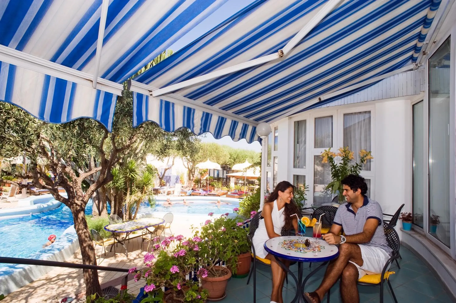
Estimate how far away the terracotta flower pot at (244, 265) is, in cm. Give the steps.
Opposite edges: (246, 252), (242, 275)
Real size: about 31.8 cm
Apparent size = sqrt((246 - 242)^2 + (275 - 252)^2) = 23 px
Focal length: about 280 px
Distance = focal length * real size / apparent size = 280 * 31.8 / 23 = 387.1 cm
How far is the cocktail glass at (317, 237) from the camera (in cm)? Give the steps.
Opposite edges: (317, 221), (316, 255)
Real size: about 33.4 cm
Apparent size = sqrt((317 - 316)^2 + (255 - 221)^2) = 34 px
Distance = focal length * real size / apparent size = 280 * 33.4 / 34 = 275.1 cm
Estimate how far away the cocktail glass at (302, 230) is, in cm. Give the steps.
Opposite edges: (301, 220), (301, 242)
Real size: about 24.9 cm
Apparent size = 242 - 220 = 22 px
Distance = focal length * real size / apparent size = 280 * 24.9 / 22 = 316.9 cm
